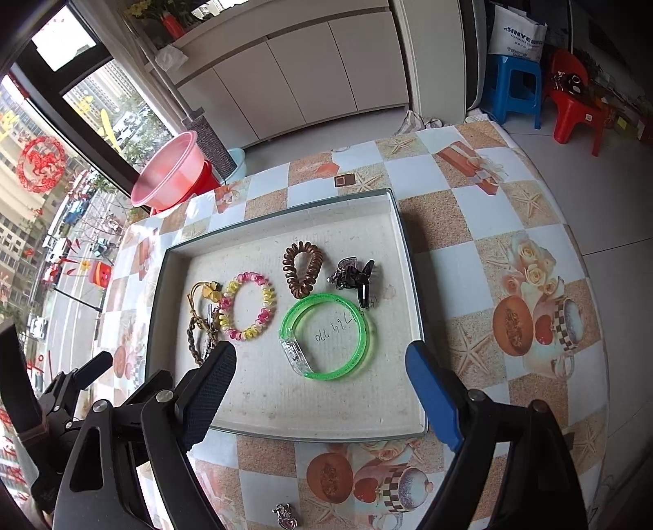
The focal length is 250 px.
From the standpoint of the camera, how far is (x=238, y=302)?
0.259 meters

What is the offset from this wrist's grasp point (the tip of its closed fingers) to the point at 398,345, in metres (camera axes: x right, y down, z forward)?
(0.064, 0.019, 0.066)

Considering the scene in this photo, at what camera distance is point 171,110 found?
0.946 m

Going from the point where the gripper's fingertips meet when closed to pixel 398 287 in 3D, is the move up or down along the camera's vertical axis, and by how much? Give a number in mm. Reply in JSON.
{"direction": "up", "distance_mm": 28}

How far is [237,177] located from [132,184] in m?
0.547

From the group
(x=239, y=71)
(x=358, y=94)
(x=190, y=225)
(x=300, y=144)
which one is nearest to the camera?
(x=190, y=225)

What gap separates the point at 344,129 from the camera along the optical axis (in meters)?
1.185

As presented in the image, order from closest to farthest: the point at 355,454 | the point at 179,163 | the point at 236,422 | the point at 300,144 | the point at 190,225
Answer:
the point at 355,454 < the point at 236,422 < the point at 190,225 < the point at 179,163 < the point at 300,144

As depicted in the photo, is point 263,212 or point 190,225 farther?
point 190,225

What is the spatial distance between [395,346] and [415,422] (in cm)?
6.7

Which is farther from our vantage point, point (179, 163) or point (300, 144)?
point (300, 144)

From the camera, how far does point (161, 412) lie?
2.43 inches

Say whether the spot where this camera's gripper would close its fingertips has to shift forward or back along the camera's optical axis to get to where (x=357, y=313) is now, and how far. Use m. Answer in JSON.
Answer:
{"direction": "forward", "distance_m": 0.072}

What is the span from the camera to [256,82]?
0.921 metres

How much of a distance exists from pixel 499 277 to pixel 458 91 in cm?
120.5

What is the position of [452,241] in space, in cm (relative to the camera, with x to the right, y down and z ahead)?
(12.7, -3.6, 21.5)

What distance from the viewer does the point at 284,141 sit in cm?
129.3

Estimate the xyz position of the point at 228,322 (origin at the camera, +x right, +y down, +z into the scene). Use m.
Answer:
(-0.095, 0.046, 0.247)

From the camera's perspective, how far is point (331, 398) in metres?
0.194

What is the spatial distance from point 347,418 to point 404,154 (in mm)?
300

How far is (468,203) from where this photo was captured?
0.723ft

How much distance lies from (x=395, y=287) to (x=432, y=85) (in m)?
1.174

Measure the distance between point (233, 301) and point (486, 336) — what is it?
252 millimetres

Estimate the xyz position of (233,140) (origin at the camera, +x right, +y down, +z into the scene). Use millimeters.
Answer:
(-509, -809, 1252)

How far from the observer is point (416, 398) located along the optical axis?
0.572 feet

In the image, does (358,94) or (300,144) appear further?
(300,144)

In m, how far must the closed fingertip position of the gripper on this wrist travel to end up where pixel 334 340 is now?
0.086
